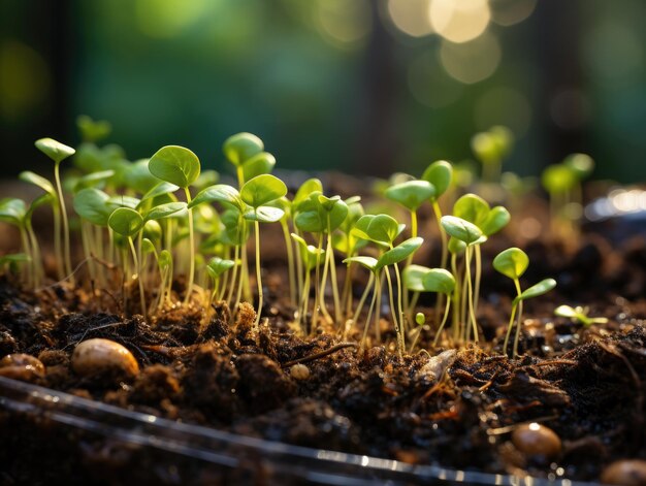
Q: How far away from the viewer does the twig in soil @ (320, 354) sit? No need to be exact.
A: About 0.29m
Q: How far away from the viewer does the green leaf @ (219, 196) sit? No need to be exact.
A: About 0.28m
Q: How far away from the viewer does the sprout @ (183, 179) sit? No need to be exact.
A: About 0.30m
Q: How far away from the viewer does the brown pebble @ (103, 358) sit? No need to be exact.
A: About 0.27m
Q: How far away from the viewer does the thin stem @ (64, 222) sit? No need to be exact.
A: About 0.37m
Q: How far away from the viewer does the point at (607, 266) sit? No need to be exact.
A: About 0.44m
